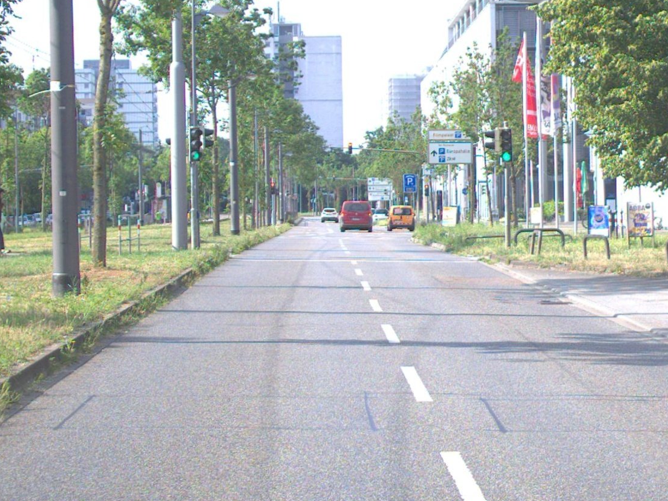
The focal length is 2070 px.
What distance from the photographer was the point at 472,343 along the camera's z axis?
2084 centimetres

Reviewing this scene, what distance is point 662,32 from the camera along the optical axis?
37.8m

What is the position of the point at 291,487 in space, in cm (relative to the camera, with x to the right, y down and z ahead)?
(-22, 122, 1075)

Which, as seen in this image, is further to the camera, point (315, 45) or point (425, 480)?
point (315, 45)

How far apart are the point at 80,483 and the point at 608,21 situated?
28.3 m

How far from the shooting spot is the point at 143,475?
11.2m

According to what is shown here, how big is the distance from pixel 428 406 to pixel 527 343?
6.26 meters

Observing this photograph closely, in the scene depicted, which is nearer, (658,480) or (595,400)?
(658,480)

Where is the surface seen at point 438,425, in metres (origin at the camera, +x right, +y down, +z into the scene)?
(0.69, 1.14, 13.64)

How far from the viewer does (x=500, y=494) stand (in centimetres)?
1059

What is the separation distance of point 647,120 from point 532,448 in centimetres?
2636

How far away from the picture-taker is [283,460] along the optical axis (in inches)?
468

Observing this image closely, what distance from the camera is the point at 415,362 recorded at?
61.3 ft

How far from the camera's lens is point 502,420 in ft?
45.8

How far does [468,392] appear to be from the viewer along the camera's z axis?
1583 centimetres

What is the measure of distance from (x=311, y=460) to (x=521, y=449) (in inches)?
58.0

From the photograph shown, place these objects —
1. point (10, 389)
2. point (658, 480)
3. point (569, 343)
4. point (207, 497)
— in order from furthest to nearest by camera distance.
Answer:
1. point (569, 343)
2. point (10, 389)
3. point (658, 480)
4. point (207, 497)

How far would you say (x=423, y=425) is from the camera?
44.7 feet

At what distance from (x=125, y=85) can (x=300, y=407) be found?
19815mm

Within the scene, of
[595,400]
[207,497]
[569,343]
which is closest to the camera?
[207,497]

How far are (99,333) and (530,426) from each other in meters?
7.25

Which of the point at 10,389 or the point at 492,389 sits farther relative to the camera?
the point at 492,389

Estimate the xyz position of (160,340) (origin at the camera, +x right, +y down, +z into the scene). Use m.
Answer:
(-1.75, 0.91, 21.06)
